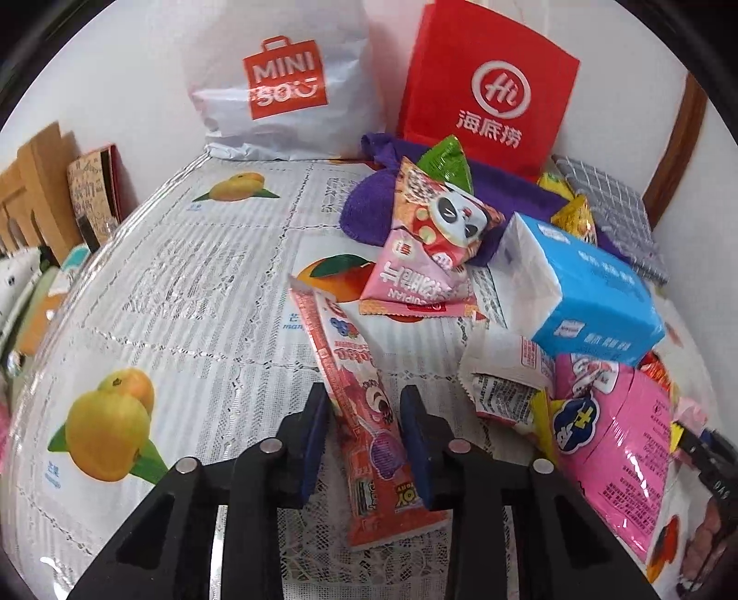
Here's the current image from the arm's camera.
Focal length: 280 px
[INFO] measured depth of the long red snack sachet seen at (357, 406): 0.11 m.
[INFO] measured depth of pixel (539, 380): 0.13 m.
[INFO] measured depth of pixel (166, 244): 0.18 m.
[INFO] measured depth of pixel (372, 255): 0.20 m.
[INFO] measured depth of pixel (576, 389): 0.11 m.
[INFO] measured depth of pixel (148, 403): 0.10 m.
